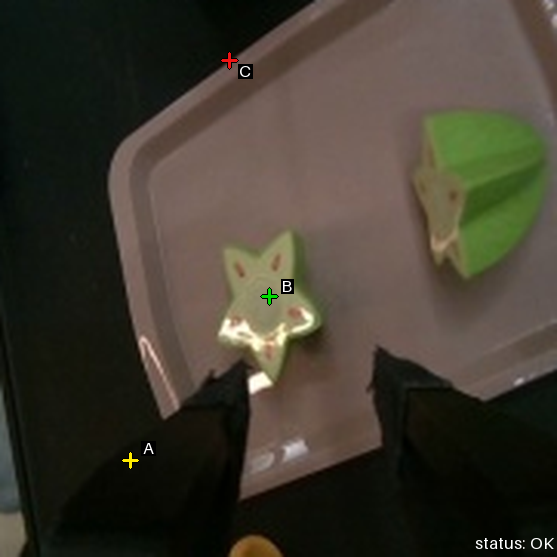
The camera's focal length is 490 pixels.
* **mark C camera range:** 26.6 centimetres
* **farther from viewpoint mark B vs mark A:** mark B
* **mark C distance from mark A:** 21.0 centimetres
